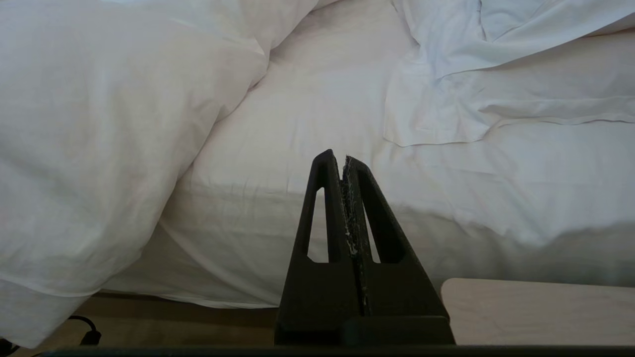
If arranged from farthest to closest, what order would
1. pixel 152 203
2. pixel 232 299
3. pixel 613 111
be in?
1. pixel 232 299
2. pixel 613 111
3. pixel 152 203

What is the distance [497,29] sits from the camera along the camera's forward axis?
37.0 centimetres

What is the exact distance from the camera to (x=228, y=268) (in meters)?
0.416

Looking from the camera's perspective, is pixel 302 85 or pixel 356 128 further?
pixel 302 85

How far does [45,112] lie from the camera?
278 mm

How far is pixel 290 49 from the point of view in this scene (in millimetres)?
547

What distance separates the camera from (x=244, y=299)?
0.464 meters

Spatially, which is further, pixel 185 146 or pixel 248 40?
pixel 248 40

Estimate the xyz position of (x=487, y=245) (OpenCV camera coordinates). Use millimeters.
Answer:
(183, 71, 346)

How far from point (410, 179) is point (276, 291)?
0.244 meters

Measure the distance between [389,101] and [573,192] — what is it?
229mm

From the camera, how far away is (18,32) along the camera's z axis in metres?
0.313

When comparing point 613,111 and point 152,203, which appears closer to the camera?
point 152,203

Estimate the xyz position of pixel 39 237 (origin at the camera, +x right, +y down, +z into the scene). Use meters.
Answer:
(-0.235, 0.047, 0.264)

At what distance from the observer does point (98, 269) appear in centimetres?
28.6

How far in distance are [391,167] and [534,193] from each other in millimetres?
154

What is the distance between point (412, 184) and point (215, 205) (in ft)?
0.734

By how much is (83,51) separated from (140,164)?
5.36 inches

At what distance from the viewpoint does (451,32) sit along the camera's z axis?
43.2 cm

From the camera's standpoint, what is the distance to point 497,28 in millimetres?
371

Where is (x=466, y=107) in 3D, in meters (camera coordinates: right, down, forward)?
(0.174, -0.087, 0.377)

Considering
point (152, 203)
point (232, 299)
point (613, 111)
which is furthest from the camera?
point (232, 299)

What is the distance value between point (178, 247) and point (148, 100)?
18.1 centimetres
